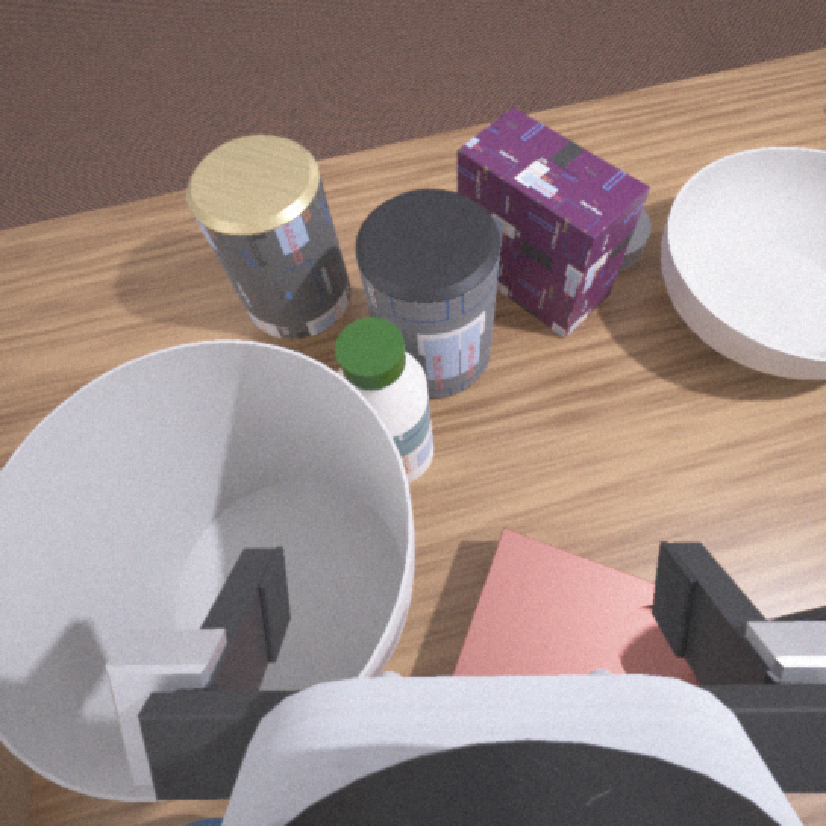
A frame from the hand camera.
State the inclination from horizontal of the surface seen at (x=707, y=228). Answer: 43°
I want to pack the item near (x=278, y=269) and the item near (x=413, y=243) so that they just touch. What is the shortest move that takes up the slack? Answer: 0.033 m
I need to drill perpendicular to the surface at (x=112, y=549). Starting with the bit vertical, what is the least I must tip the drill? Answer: 84°
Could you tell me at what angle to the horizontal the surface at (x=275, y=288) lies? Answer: 90°
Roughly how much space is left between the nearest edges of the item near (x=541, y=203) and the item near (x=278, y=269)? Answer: 0.080 m
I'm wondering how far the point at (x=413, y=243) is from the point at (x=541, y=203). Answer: 0.079 m
